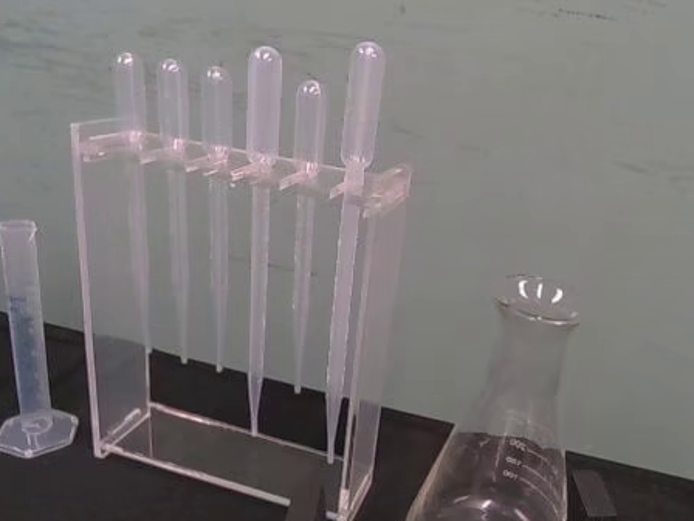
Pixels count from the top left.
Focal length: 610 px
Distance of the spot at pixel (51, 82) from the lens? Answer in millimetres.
751

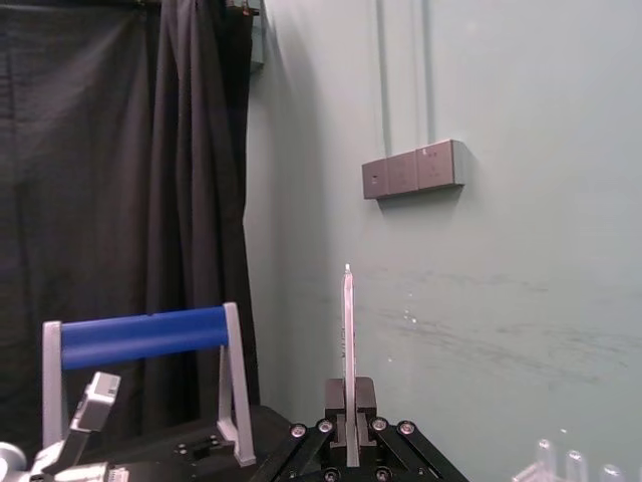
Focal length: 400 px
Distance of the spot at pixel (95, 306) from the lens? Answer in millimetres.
1205

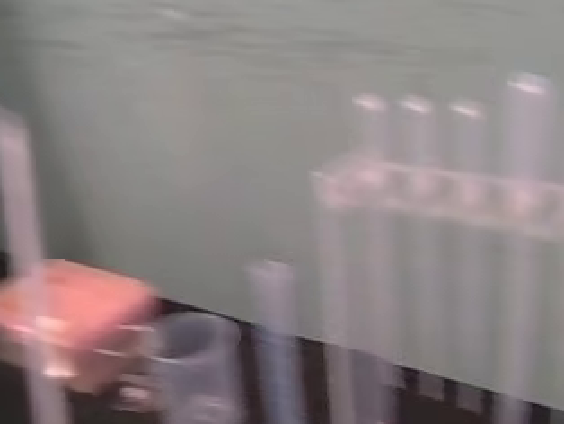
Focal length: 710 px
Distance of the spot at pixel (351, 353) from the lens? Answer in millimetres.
377

